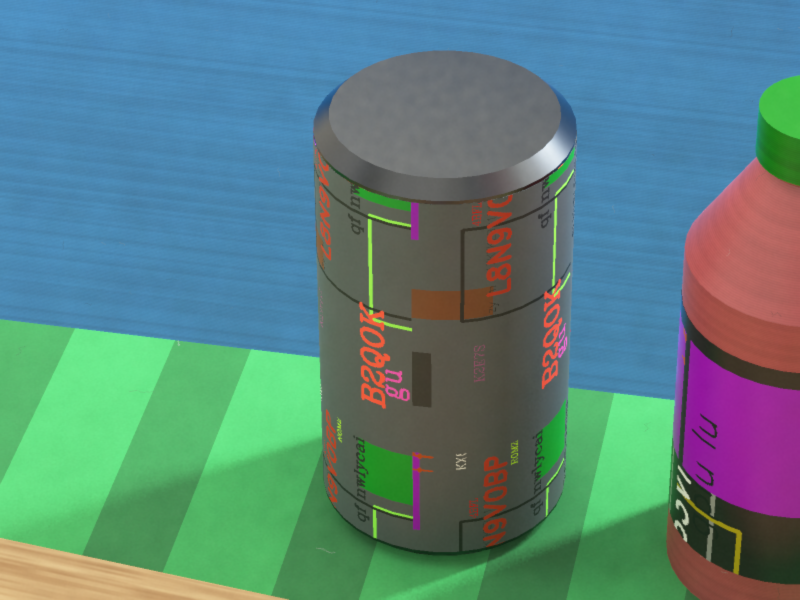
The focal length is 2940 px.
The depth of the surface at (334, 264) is 73.9 centimetres.
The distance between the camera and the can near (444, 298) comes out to 72.6 centimetres.
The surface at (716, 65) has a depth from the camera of 106.9 centimetres.
